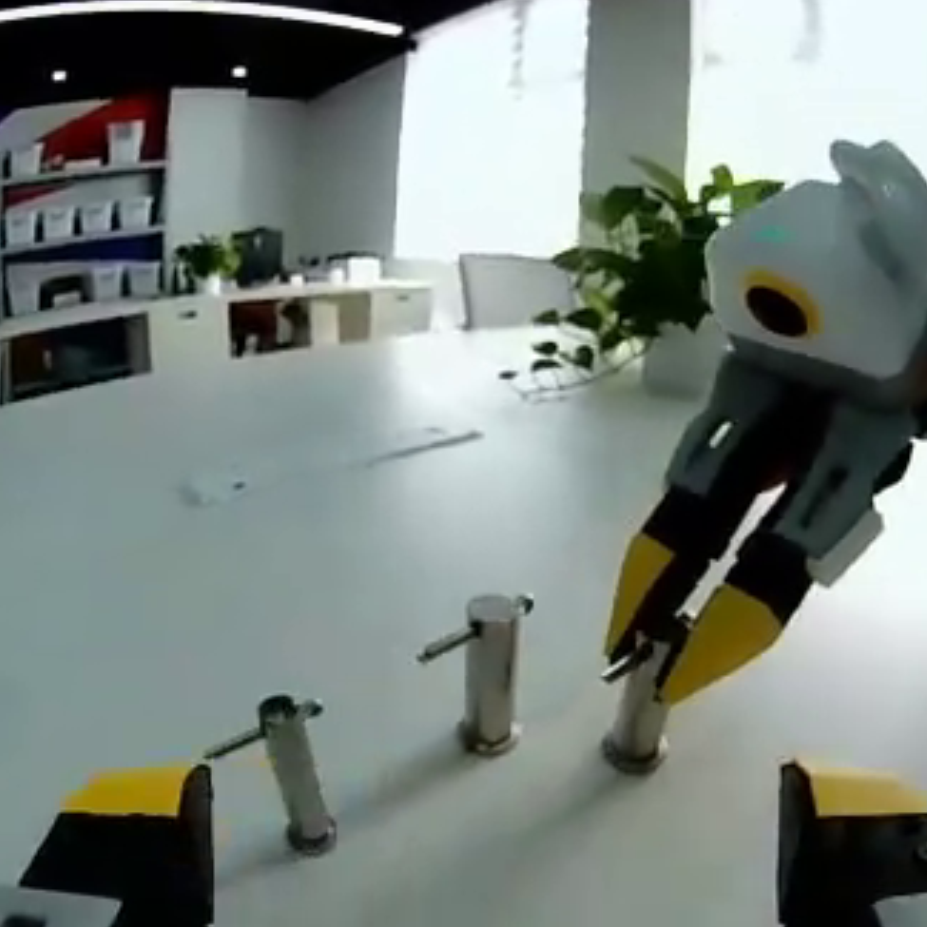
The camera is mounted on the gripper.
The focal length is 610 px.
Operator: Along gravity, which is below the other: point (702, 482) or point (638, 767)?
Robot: Point (638, 767).
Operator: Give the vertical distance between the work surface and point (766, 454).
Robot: 122 mm.
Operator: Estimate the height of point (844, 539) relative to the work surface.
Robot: 109 mm.
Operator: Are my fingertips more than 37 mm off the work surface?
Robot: Yes.
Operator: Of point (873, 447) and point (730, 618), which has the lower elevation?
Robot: Point (730, 618).
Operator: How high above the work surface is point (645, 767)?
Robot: 0 mm.
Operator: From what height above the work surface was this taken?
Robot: 184 mm.
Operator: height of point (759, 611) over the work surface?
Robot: 83 mm.
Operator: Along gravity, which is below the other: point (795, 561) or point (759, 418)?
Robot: Point (795, 561).
